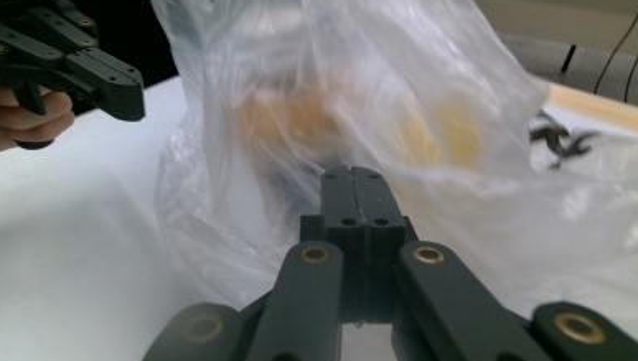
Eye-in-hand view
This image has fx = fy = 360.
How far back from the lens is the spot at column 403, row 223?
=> 7.9 centimeters, roughly.
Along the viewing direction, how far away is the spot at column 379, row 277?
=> The camera is 7.9 centimeters from the spot at column 379, row 277.
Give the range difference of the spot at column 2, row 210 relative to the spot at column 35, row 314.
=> By about 9.8 centimeters.
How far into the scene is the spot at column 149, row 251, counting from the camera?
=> Depth: 28.6 centimeters.
